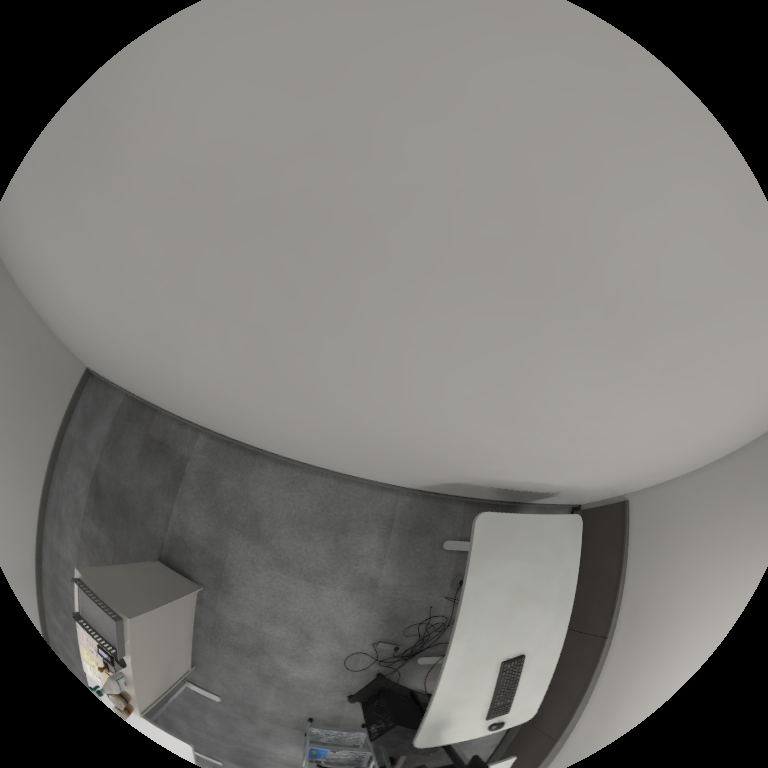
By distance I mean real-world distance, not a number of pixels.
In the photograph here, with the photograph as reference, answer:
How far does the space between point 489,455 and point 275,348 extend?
67.9 cm

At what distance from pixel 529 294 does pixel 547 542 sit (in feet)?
4.07

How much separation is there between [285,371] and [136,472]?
1954mm

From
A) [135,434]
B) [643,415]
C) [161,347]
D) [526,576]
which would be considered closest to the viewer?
[643,415]

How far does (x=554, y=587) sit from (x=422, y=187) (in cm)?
153.7

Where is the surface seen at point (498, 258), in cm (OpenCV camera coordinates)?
(11.8, -12.9, 22.4)

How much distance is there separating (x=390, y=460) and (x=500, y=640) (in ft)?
3.35

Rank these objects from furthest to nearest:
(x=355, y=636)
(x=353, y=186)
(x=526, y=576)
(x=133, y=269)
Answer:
(x=355, y=636) → (x=526, y=576) → (x=133, y=269) → (x=353, y=186)

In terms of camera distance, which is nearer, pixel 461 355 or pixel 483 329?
pixel 483 329

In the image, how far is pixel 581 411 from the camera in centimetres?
42.8

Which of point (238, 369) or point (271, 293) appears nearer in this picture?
point (271, 293)

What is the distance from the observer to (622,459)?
627mm

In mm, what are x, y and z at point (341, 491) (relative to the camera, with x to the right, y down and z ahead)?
(-277, 700, 1553)

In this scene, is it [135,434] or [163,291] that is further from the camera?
[135,434]

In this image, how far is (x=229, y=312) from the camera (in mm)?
378

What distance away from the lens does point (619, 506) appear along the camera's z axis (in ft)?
4.00

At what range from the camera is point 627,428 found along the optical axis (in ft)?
1.46

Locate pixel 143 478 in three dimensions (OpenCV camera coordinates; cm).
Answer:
(-180.4, 70.9, 122.2)

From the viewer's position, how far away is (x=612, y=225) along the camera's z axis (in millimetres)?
143

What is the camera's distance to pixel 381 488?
1611mm

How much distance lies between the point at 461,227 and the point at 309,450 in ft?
3.71

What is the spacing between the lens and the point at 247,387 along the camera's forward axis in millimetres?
645

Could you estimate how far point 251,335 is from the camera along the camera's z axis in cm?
42.7
